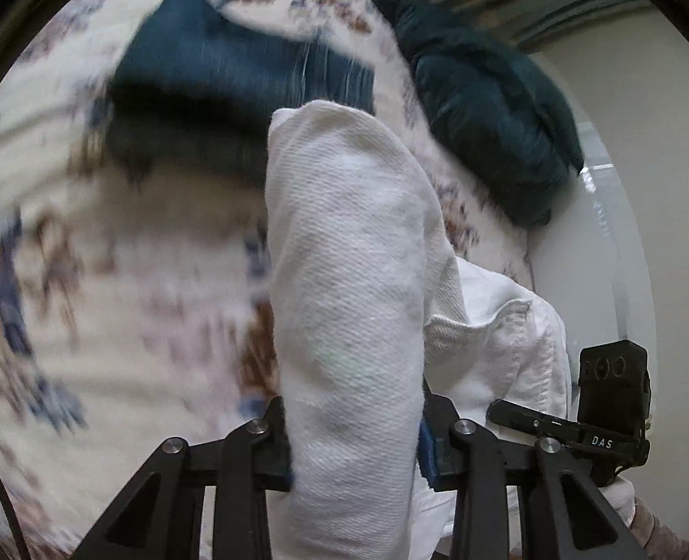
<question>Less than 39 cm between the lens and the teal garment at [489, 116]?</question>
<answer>no</answer>
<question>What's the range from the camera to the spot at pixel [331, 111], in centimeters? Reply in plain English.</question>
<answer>The camera sees the spot at pixel [331, 111] at a depth of 8.3 cm.</answer>
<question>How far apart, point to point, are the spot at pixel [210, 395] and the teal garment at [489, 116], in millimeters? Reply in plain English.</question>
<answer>Straight-line distance, the spot at pixel [210, 395] to the teal garment at [489, 116]: 801 mm.</answer>
